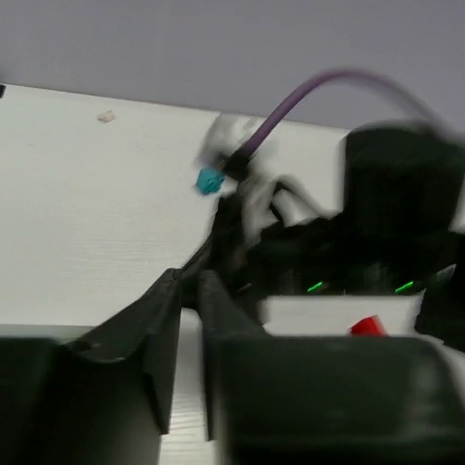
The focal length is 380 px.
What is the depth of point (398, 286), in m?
0.254
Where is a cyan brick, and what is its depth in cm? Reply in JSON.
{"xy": [209, 180], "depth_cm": 53.3}
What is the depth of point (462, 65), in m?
0.625
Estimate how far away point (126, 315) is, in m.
0.096
